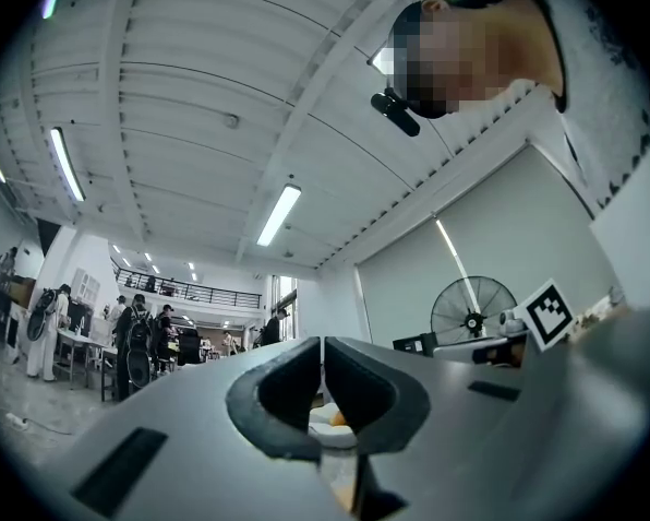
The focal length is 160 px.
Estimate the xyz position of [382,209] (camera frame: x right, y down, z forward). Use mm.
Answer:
(916, -812, 2470)

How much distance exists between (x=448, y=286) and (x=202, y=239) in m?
3.739

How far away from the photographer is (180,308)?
4.321 meters

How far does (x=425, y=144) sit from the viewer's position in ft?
4.993

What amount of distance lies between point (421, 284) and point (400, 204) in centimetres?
125.6

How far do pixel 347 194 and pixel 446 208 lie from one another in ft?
4.965

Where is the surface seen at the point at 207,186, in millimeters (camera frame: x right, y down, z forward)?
(-1497, -944, 1698)

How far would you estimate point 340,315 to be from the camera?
322.0 centimetres

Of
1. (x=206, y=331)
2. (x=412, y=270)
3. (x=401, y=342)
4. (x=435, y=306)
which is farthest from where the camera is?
(x=206, y=331)

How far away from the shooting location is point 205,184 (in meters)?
1.662

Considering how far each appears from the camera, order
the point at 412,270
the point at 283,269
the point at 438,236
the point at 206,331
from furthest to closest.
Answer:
the point at 206,331, the point at 283,269, the point at 412,270, the point at 438,236

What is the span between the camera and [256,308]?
5.615 m

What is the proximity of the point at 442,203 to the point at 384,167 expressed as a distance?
1.020m

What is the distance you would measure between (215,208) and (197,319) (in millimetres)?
5025

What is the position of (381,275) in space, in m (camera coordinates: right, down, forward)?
(1.024, 0.282, 2.913)

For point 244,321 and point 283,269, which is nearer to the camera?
point 283,269

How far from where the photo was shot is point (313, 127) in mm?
1324

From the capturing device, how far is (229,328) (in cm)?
506.9

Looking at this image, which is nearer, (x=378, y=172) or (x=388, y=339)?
(x=378, y=172)

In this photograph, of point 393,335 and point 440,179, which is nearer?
point 440,179

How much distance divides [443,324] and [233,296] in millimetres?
5921

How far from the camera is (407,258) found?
2.544 meters

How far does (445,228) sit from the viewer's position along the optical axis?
6.787ft
